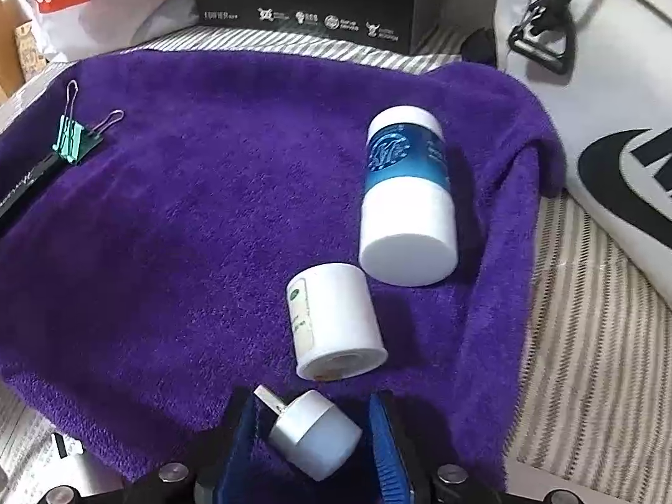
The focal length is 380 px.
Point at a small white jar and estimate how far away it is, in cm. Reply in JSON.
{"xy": [337, 321], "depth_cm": 11.5}
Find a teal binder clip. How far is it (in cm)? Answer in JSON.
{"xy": [76, 135], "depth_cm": 19.7}
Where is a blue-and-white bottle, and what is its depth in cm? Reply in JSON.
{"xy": [408, 197], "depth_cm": 12.7}
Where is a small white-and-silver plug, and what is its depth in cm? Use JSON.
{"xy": [314, 430], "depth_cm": 10.5}
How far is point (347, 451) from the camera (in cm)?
10.6
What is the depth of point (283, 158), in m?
0.19
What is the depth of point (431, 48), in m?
0.25
